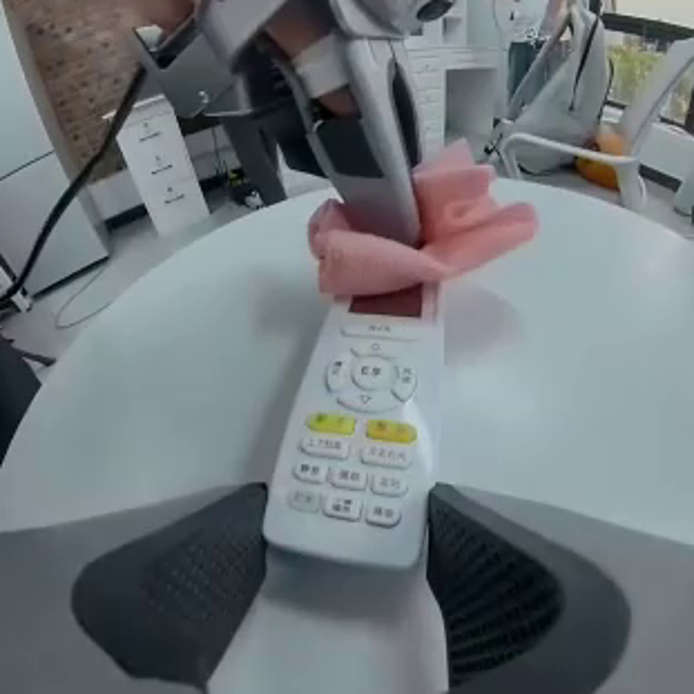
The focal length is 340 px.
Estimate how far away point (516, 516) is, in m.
0.066
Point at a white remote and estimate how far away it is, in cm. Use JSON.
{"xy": [351, 478], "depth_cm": 9.5}
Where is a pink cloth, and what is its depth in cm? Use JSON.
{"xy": [467, 228], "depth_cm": 15.6}
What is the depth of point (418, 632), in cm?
7.8
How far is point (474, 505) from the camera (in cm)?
7.5
